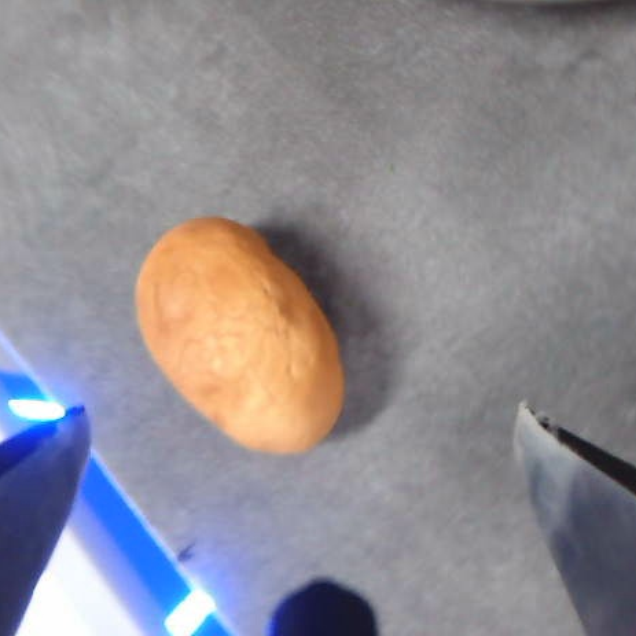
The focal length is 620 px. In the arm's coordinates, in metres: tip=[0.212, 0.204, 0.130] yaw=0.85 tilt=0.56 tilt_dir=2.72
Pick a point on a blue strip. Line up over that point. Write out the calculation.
Blue strip: at (98, 519)
Going straight down, the gripper lands at: (373, 431)
Offset right in the image ≈ -0.022 m
Offset up in the image ≈ -0.006 m
Image right, in the arm's axes = (cos(yaw), sin(yaw)) = (cos(0.85), sin(0.85)) = (0.660, 0.751)
Image up, in the arm's axes = (-sin(yaw), cos(yaw)) = (-0.751, 0.660)
Move = offset right × image right + offset up × image up = -0.022 × (0.660, 0.751) + (-0.006) × (-0.751, 0.660) = (-0.010, -0.020) m
New position = tip + move = (0.212, 0.204) + (-0.010, -0.020) = (0.202, 0.184) m
Length of the move = √((-0.010)² + (-0.020)²) = 0.022 m
Lined up before moving (within 0.02 m)? 0.022 ≥ 0.02, so no
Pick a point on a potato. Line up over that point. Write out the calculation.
Potato: at (235, 330)
Going straight down, the gripper lands at: (373, 431)
Offset right in the image ≈ -0.040 m
Offset up in the image ≈ 0.034 m
Image right, in the arm's axes = (cos(yaw), sin(yaw)) = (cos(0.85), sin(0.85)) = (0.660, 0.751)
Image up, in the arm's axes = (-sin(yaw), cos(yaw)) = (-0.751, 0.660)
Move = offset right × image right + offset up × image up = -0.040 × (0.660, 0.751) + 0.034 × (-0.751, 0.660) = (-0.052, -0.008) m
New position = tip + move = (0.212, 0.204) + (-0.052, -0.008) = (0.160, 0.196) m
Length of the move = √((-0.052)² + (-0.008)²) = 0.053 m
Lined up before moving (within 0.02 m)? 0.053 ≥ 0.02, so no
